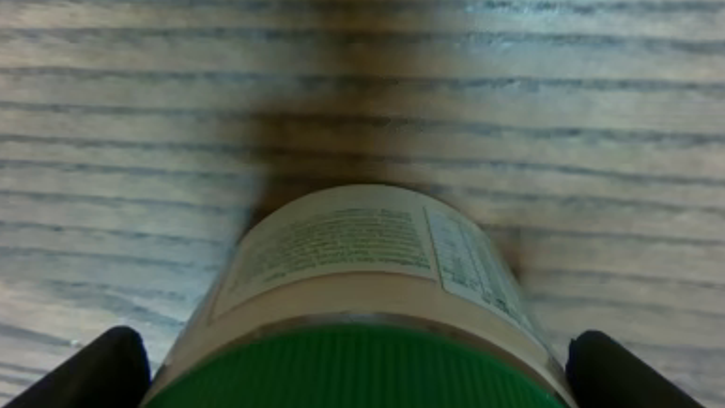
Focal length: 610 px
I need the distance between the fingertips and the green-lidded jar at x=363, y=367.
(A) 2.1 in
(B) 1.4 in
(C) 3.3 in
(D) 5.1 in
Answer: B
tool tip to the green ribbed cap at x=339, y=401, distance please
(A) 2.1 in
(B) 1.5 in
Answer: B
